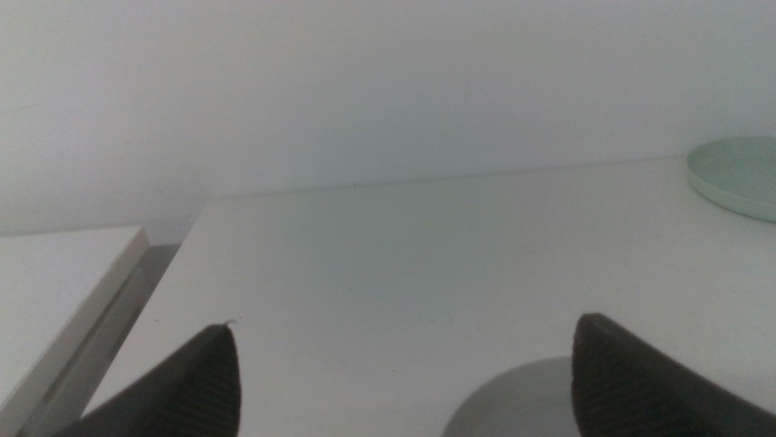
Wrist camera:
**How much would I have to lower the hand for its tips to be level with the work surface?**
I'd estimate 181 millimetres.

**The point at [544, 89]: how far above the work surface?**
It's 95 millimetres up.

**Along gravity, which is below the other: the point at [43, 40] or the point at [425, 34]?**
It's the point at [425, 34].

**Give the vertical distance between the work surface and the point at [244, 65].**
It's 152 millimetres up.

